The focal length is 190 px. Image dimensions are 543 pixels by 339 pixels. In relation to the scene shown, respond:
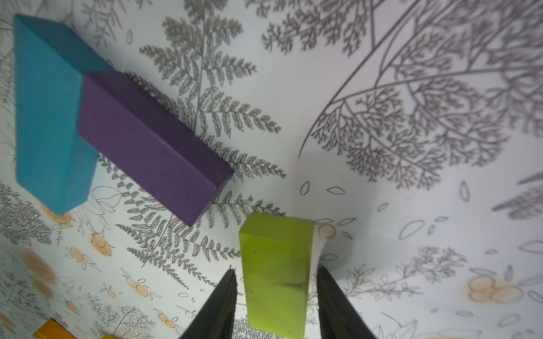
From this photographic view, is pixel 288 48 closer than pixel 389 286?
Yes

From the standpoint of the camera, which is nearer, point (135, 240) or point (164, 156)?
point (164, 156)

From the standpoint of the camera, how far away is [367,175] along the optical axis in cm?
7.1

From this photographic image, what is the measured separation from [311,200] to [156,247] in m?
0.105

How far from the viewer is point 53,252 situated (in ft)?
0.529

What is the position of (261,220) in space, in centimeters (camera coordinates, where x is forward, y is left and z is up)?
(8.5, 0.6, -2.1)

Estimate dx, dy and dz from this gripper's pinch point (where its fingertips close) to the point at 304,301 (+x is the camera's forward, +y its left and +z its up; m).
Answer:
(-0.008, -0.013, -0.005)

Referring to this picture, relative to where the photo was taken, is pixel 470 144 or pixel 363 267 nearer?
pixel 470 144

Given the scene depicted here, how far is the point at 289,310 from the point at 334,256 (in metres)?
0.033

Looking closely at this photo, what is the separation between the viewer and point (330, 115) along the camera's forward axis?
66mm

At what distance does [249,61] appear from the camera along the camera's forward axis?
66 mm

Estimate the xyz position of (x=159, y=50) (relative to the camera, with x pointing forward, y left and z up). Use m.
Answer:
(0.073, 0.044, 0.043)

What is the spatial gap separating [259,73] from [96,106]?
0.203ft

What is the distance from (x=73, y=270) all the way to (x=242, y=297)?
0.534 feet

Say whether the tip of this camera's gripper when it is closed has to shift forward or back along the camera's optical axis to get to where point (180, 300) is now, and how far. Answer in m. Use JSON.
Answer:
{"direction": "forward", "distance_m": 0.044}

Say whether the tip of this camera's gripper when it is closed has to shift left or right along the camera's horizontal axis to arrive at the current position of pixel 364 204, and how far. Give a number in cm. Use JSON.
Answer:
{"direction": "right", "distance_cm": 3.5}

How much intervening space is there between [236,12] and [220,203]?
0.237 feet

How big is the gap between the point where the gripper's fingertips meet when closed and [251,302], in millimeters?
17

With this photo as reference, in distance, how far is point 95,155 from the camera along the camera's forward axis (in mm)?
100

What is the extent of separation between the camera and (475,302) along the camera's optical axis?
3.15 inches

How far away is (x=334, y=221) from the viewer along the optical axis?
82 millimetres

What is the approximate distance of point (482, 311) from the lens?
8.1cm

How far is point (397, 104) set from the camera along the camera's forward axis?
60 mm

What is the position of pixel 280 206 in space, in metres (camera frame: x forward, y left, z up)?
(0.086, -0.003, -0.015)

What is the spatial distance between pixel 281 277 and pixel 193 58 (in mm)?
91

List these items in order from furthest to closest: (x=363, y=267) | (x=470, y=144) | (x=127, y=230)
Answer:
(x=127, y=230), (x=363, y=267), (x=470, y=144)

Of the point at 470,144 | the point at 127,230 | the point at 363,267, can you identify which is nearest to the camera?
the point at 470,144
